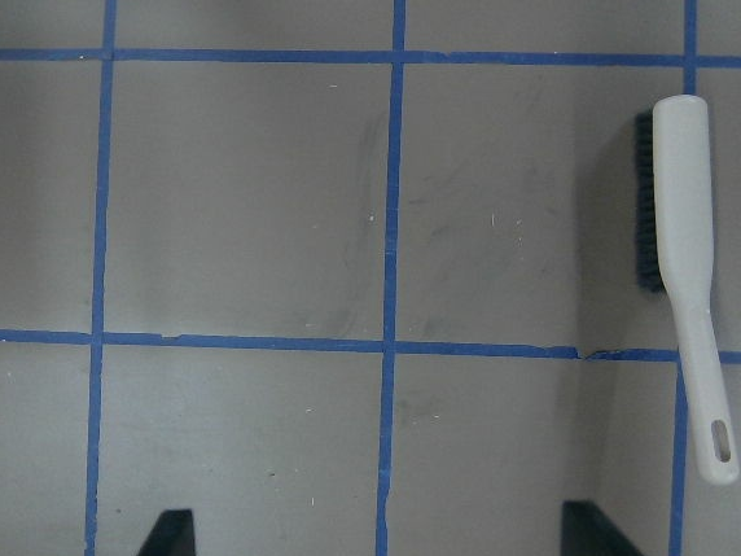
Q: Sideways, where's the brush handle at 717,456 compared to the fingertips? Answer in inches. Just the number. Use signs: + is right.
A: +9.7
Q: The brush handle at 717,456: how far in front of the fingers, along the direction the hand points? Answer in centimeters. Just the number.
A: 23.7
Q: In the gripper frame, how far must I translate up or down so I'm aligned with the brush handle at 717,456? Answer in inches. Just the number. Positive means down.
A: +2.8
